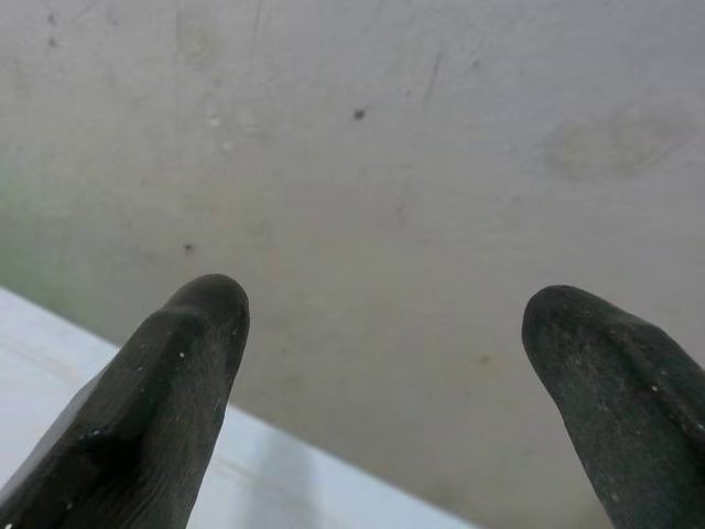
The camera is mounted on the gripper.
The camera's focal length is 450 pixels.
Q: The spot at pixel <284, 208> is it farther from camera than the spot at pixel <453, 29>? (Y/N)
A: Y
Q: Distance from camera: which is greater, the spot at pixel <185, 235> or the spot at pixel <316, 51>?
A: spot at pixel <185, 235>
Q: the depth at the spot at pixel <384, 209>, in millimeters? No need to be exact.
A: 373
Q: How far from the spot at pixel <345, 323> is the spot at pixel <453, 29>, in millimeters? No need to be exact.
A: 265
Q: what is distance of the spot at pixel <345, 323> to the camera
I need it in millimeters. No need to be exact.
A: 436
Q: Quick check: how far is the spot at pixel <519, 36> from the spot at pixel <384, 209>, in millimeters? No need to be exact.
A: 156
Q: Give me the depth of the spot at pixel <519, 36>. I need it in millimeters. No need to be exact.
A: 286
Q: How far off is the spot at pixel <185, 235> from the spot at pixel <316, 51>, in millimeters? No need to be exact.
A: 244
